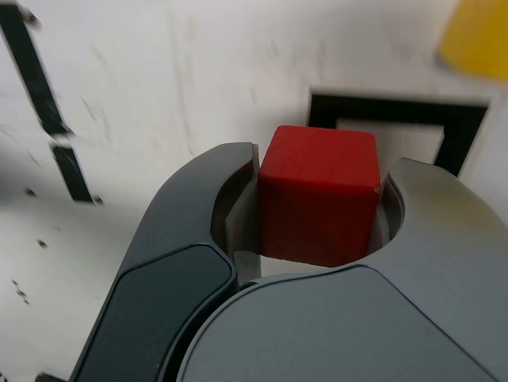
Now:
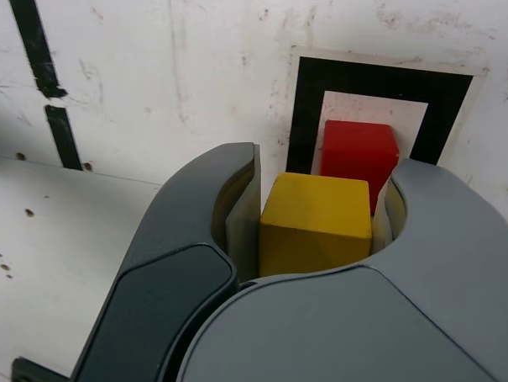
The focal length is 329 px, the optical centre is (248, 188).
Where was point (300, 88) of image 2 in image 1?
[311, 120]
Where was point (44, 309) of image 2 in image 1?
[63, 330]
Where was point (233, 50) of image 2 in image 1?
[241, 87]
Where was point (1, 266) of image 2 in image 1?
[18, 293]
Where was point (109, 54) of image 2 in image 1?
[114, 94]
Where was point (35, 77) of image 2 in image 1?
[41, 120]
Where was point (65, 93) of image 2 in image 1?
[72, 134]
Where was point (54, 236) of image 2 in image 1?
[69, 264]
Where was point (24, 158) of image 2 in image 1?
[34, 195]
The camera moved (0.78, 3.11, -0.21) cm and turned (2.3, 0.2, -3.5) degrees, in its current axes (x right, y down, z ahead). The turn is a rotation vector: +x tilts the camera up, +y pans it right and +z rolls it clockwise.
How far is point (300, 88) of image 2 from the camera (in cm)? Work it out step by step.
In image 1: (311, 120)
Lens distortion: small
Without the rotation = (311, 120) rotated by (-2.3, -0.2, 3.5) degrees = (313, 138)
Shift in y = 138 − 88 = 50 px
Pixels from centre = 138 − 188 = -50 px
Depth = (focal length × move down − pixels from centre × move ahead) / shift = (329 × 3.11 − (-50) × (-0.21)) / 50 = (1023.19 − 10.5) / 50 = 1012.69 / 50 = 20.3 cm
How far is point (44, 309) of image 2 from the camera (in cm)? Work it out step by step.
In image 1: (63, 330)
Lens distortion: small
Without the rotation = (63, 330) rotated by (-2.3, -0.2, 3.5) degrees = (49, 334)
Shift in y = 334 − 309 = 25 px
Pixels from centre = 334 − 188 = 146 px
Depth = (focal length × move down − pixels from centre × move ahead) / shift = (329 × 3.11 − 146 × (-0.21)) / 25 = (1023.19 − (-30.66)) / 25 = 1053.85 / 25 = 42.2 cm
